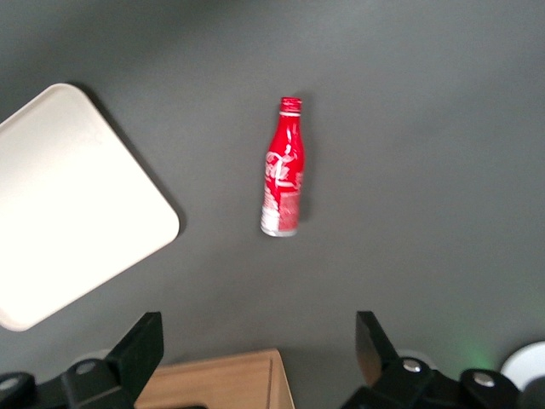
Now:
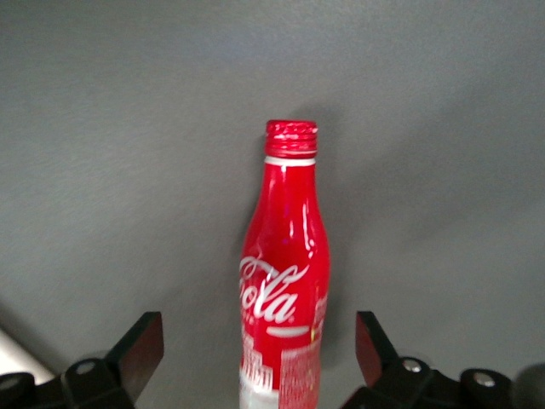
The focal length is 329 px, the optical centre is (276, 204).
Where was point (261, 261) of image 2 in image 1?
[276, 153]
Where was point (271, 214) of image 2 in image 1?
[280, 135]
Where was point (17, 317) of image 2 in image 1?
[162, 183]
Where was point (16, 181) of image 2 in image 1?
[171, 118]
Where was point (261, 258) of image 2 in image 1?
[275, 152]
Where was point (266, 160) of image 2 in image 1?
[280, 113]
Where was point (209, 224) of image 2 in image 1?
[252, 143]
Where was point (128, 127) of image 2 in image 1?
[221, 97]
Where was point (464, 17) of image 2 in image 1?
[370, 55]
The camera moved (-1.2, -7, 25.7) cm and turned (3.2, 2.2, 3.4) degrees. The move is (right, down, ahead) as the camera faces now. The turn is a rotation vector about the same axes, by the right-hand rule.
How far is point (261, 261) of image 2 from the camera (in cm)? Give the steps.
Match in image 1: (276, 153)
Lens distortion: small
With the camera's turn undone = (276, 153) rotated by (-3.2, -2.2, -3.4) degrees = (261, 172)
Shift in y = 172 - 261 = -89 px
Pixels from centre = 172 - 204 = -32 px
Depth = (focal length * move down - pixels from centre * move ahead) / shift = (329 * (-7) - (-32) * 25.7) / (-89) = (-2303 - (-822.4)) / (-89) = -1480.6 / (-89) = 16.6 cm
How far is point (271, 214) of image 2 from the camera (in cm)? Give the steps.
Match in image 1: (280, 135)
Lens distortion: small
With the camera's turn undone = (280, 135) rotated by (-3.2, -2.2, -3.4) degrees = (264, 154)
Shift in y = 154 - 214 = -60 px
Pixels from centre = 154 - 204 = -50 px
Depth = (focal length * move down - pixels from centre * move ahead) / shift = (329 * (-7) - (-50) * 25.7) / (-60) = (-2303 - (-1285)) / (-60) = -1018 / (-60) = 17.0 cm
